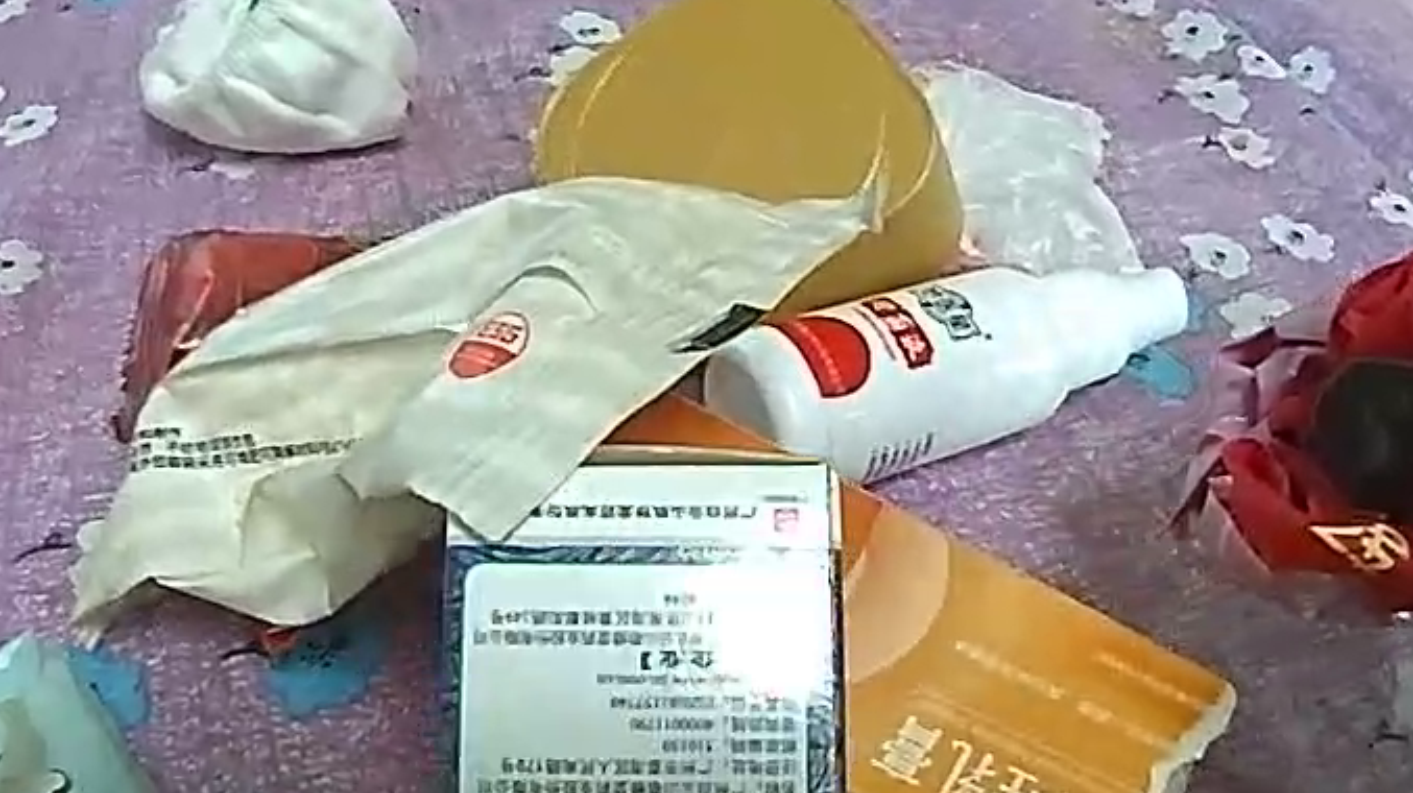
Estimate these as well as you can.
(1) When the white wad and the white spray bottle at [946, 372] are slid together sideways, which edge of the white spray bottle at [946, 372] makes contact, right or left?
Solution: Left.
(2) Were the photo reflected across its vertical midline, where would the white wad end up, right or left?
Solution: Right.
